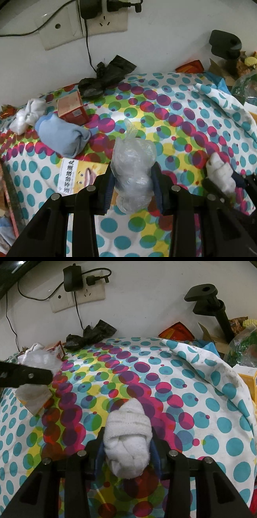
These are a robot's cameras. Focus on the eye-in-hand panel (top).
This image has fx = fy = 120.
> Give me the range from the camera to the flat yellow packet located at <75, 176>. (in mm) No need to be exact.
137 mm.
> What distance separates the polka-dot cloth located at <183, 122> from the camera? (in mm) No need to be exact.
205 mm.
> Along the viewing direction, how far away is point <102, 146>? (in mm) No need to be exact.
189 mm.
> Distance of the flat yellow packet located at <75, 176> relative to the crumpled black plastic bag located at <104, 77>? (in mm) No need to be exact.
193 mm.
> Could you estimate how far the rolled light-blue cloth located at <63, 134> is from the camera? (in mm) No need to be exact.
149 mm.
